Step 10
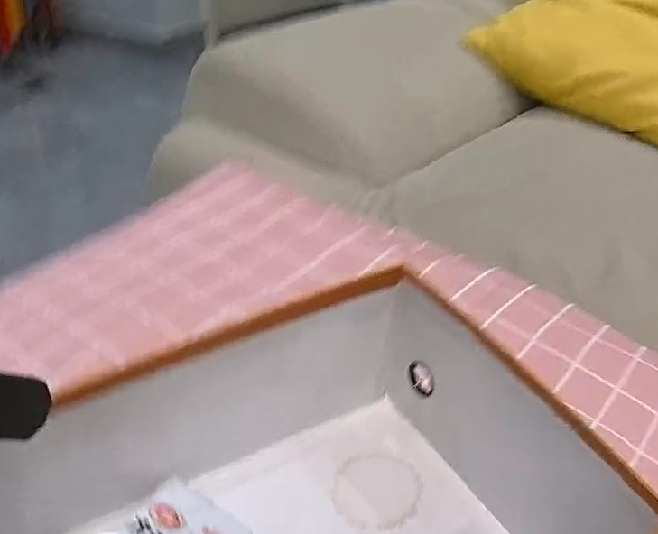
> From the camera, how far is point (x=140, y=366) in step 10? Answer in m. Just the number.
0.321
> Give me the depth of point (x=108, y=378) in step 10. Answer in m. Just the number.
0.313
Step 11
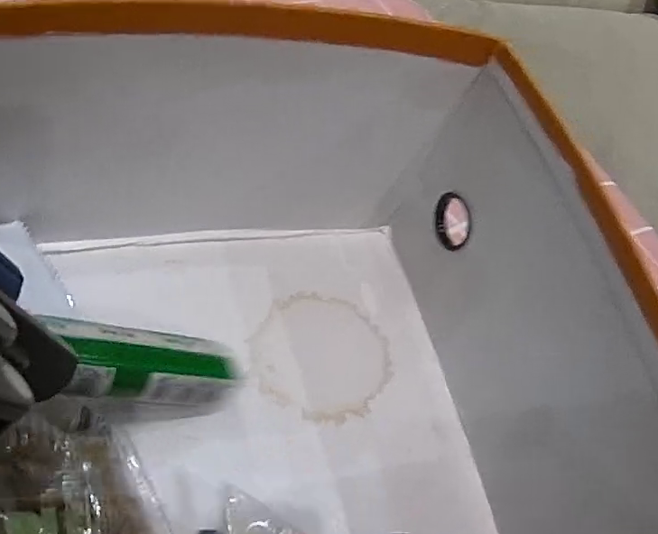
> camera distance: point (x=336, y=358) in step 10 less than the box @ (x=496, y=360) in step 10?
No
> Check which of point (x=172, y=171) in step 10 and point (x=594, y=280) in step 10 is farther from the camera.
point (x=172, y=171) in step 10
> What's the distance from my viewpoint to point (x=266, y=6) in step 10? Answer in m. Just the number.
2.550
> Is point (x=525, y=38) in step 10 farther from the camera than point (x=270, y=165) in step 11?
Yes
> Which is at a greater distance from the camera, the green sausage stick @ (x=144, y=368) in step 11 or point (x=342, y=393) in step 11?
point (x=342, y=393) in step 11
